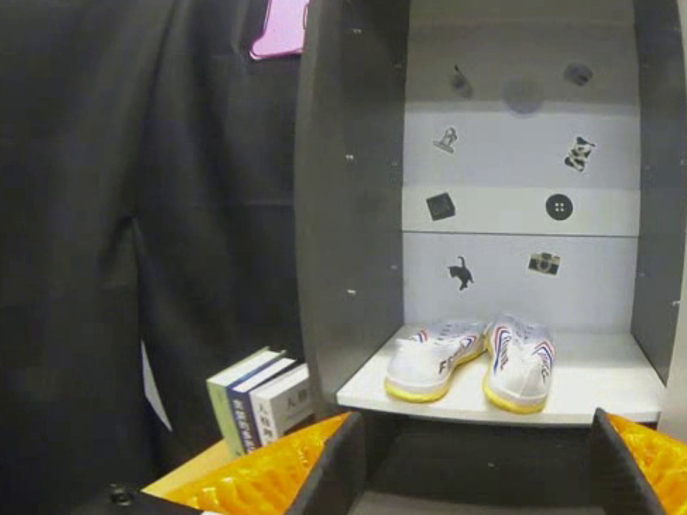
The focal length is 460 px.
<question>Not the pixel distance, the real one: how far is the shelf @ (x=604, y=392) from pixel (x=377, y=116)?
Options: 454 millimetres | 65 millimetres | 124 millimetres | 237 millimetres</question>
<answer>454 millimetres</answer>
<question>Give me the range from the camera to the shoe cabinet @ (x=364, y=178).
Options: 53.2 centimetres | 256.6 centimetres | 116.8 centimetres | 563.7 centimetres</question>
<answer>53.2 centimetres</answer>
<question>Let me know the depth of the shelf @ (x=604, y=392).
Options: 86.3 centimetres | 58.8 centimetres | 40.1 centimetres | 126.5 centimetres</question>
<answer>40.1 centimetres</answer>
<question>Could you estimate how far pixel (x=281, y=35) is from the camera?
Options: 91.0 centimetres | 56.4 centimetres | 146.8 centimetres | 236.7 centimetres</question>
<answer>91.0 centimetres</answer>
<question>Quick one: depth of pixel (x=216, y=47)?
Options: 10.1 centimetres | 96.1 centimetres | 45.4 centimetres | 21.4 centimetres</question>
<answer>96.1 centimetres</answer>
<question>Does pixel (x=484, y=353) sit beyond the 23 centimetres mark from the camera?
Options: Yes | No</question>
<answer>Yes</answer>
